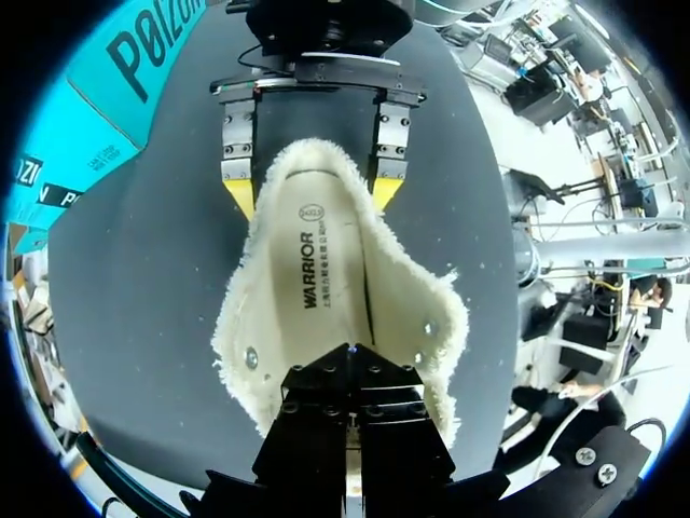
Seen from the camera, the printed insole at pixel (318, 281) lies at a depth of 15.2 centimeters.
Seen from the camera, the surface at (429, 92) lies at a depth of 20.9 centimeters.
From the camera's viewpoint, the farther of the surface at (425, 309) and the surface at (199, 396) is the surface at (199, 396).
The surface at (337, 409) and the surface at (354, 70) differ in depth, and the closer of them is the surface at (337, 409).
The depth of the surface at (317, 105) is 17.5 centimeters.
